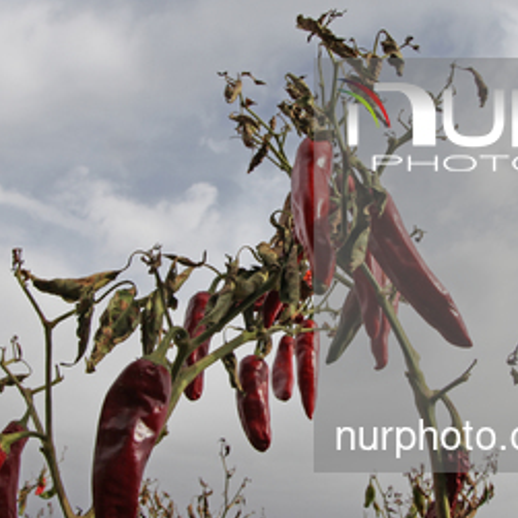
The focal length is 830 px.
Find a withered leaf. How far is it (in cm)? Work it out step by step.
Position in the image: (75, 285)
Endpoints: (38, 289), (114, 279)
Apparent size = sqrt((114 - 38)^2 + (289 - 279)^2) = 77 px
Physical size: about 5.1 cm
Depth = focal length * physical size / apparent size = 830 * 5.1 / 77 = 55.0 cm
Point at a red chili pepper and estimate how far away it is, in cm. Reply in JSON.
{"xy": [126, 450], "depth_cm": 55.0}
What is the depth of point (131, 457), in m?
0.550
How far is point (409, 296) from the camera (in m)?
0.617
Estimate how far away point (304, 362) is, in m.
0.778
